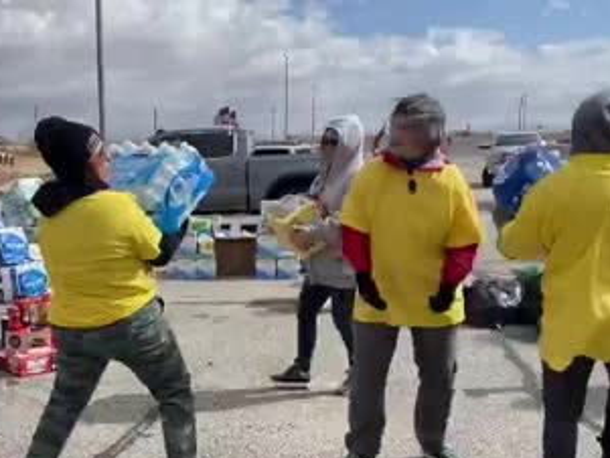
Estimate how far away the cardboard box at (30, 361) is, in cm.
594.9
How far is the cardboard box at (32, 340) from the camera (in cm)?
603.9
